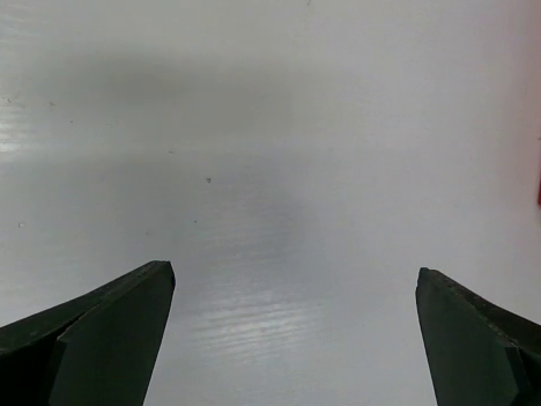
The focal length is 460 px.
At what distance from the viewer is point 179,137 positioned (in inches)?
9.21

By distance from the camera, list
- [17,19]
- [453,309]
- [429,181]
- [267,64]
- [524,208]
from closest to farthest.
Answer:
[453,309], [17,19], [267,64], [429,181], [524,208]

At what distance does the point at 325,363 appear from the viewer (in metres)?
0.292

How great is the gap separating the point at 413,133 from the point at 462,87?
2.12 inches

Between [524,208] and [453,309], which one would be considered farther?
[524,208]

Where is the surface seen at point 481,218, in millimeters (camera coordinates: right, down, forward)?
(161, 11, 334)

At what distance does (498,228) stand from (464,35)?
0.149 m

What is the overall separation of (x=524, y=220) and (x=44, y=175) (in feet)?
1.124

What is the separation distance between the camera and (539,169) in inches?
13.95

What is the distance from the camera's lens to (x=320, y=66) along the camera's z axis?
0.261m

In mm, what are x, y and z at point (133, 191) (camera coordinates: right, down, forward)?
(-66, -5, 228)

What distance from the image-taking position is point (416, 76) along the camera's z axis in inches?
11.42

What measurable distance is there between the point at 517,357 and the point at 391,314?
246mm

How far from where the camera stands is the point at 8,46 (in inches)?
7.88

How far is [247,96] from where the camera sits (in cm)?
24.6

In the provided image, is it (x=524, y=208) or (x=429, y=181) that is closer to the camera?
(x=429, y=181)

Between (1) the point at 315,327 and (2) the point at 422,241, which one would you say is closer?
(1) the point at 315,327

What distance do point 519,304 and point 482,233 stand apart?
88 millimetres

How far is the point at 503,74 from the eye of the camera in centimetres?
32.3

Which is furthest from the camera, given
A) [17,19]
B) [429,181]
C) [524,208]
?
[524,208]

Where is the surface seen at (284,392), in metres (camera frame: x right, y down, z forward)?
(0.009, 0.120, 0.282)

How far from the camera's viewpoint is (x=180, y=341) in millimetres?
249

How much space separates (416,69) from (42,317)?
0.262m
